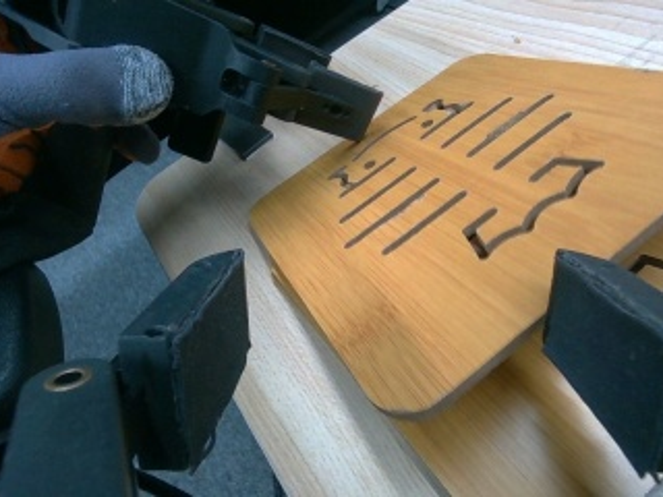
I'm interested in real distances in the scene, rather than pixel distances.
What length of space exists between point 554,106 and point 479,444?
12.1 cm

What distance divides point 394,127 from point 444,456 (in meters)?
0.137

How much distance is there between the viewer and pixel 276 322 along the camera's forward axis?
0.176 metres

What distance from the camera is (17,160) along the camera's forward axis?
0.167 meters

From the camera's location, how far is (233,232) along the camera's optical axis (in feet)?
0.708

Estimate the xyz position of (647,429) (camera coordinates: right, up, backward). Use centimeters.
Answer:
(4.9, -2.8, -6.7)

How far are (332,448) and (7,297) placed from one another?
0.113 metres

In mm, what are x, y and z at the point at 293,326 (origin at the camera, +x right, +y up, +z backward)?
(-14, -29, -172)

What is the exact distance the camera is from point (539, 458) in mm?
115

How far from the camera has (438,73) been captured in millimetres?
233

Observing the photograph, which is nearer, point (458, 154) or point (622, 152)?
point (622, 152)

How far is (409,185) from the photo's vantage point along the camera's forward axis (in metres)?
0.170

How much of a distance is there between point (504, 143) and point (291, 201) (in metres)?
0.091

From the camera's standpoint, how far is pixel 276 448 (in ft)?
0.486

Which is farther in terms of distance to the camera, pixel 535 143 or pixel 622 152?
pixel 535 143

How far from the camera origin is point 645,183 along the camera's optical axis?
12.2 centimetres

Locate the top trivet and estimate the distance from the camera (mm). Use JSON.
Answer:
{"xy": [500, 208], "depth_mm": 143}
